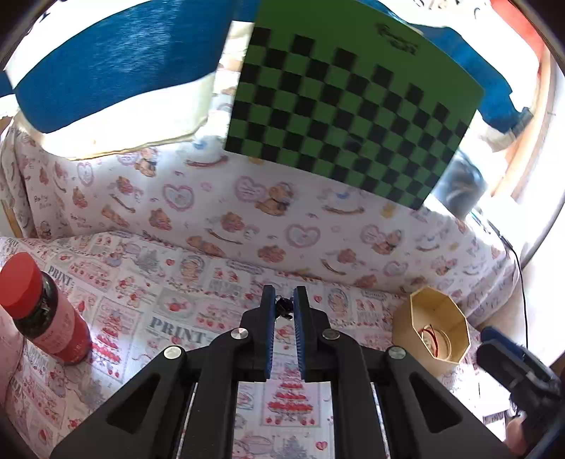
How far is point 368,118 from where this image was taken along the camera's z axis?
0.120 metres

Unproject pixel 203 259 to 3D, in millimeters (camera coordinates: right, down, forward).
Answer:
(-89, 27, 238)

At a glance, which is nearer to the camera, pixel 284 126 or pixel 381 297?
pixel 284 126

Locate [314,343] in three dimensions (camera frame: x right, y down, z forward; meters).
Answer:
(0.013, 0.042, 0.076)

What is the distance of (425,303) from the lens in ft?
0.888

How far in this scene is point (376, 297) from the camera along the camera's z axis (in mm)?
266

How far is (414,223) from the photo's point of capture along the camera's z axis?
0.661 feet

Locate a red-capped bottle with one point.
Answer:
[42, 316]

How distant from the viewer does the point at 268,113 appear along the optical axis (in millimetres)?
124

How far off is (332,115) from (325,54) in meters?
0.042

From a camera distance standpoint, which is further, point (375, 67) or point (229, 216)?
point (229, 216)

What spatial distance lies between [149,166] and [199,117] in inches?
3.19

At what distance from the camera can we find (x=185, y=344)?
16.0 centimetres

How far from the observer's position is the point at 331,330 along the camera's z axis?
3.17 inches

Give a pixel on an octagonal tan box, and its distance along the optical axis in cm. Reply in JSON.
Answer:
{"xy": [431, 329], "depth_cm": 24.0}

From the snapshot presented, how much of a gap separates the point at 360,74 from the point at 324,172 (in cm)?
7.6

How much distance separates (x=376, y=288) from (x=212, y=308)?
8.51 inches

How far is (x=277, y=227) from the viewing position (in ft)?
0.707

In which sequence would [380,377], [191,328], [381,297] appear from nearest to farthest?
1. [380,377]
2. [191,328]
3. [381,297]
